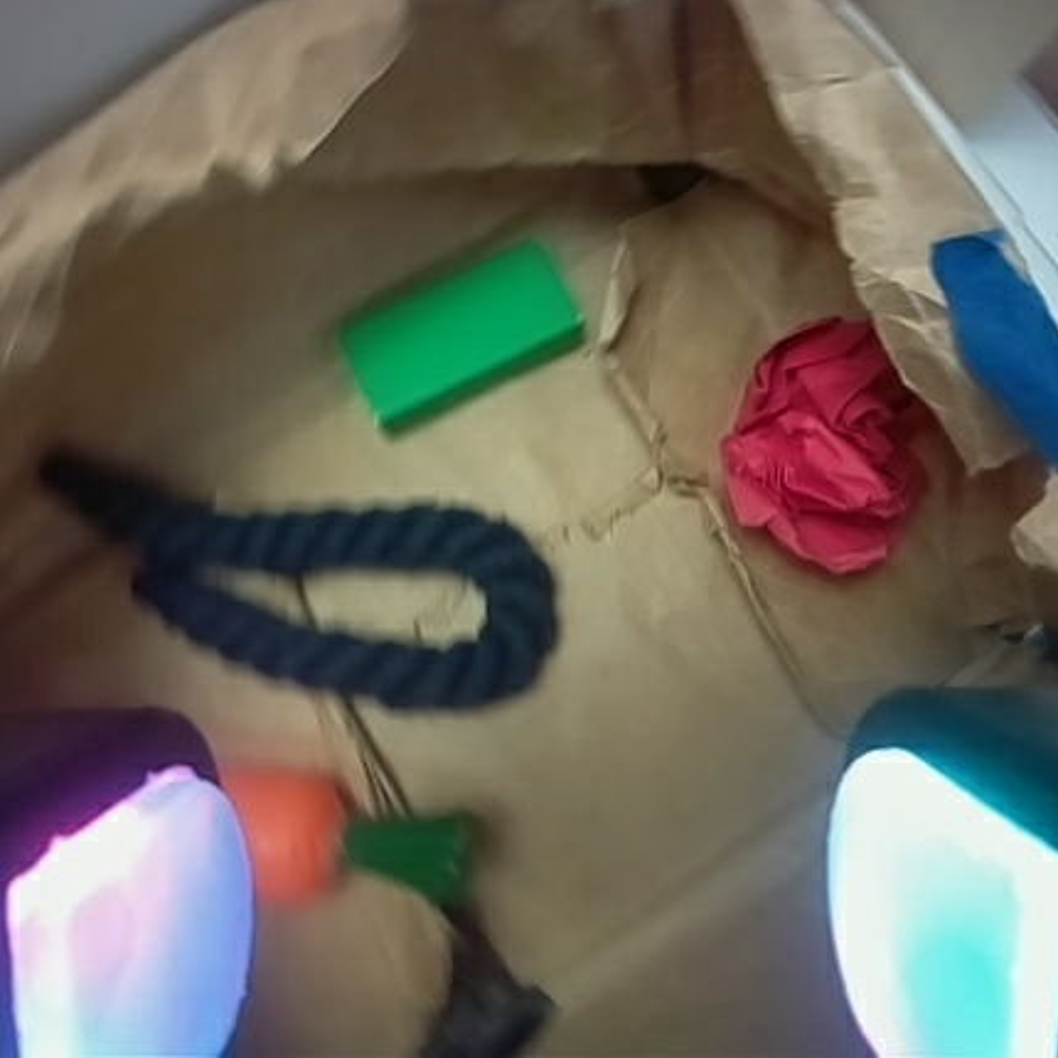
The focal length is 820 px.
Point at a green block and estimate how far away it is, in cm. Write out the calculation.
Location: (493, 321)
Opposite edges: (360, 382), (564, 288)
Span in the image = √((564 - 360)² + (382 - 288)²) = 225 px
Real span ≈ 6.0 cm
Depth = focal length · real span / span in the image = 820 · 6.0 / 225 = 21.9 cm
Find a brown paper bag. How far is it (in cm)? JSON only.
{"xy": [498, 92], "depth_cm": 17.3}
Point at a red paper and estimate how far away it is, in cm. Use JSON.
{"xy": [823, 466], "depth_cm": 18.7}
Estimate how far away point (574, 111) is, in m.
0.172
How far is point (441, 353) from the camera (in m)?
0.218
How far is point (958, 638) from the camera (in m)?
0.213
